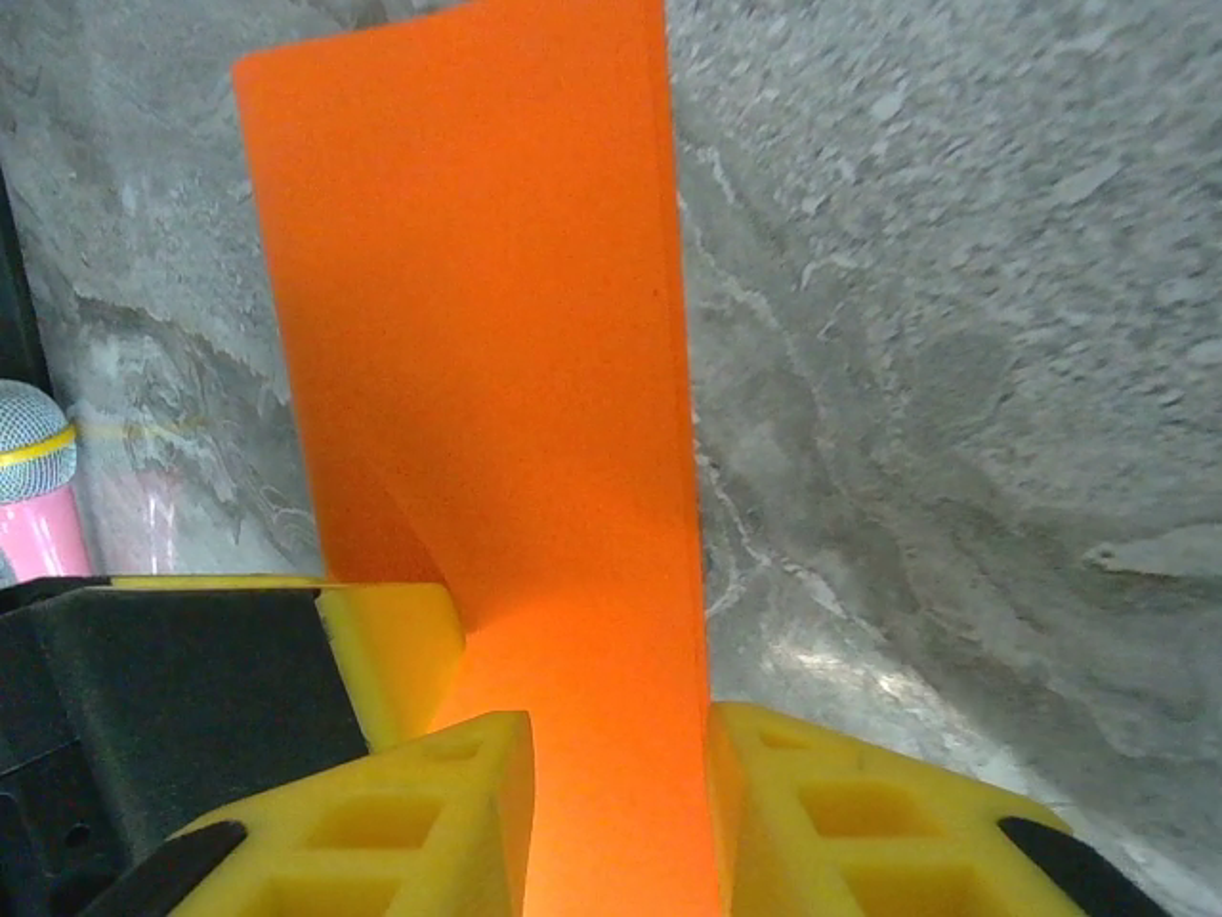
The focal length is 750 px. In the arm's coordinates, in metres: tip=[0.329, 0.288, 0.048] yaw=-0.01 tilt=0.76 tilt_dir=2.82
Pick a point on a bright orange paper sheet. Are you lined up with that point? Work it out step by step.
Bright orange paper sheet: at (464, 167)
Spot straight below the gripper: (753, 652)
Offset right in the image: about -0.055 m
Offset up in the image: about 0.075 m
Image right, in the arm's axes = (cos(yaw), sin(yaw)) = (cos(-0.01), sin(-0.01)) = (1.000, -0.010)
Image up, in the arm's axes = (-sin(yaw), cos(yaw)) = (0.010, 1.000)
Move = offset right * image right + offset up * image up = -0.055 * (1.000, -0.010) + 0.075 * (0.010, 1.000) = (-0.054, 0.076) m
New position = tip + move = (0.329, 0.288) + (-0.054, 0.076) = (0.275, 0.364) m
Distance to move = sqrt((-0.054)^2 + 0.076^2) = 0.093 m
Lined up (within 0.02 m)? 0.093 >= 0.02, so no
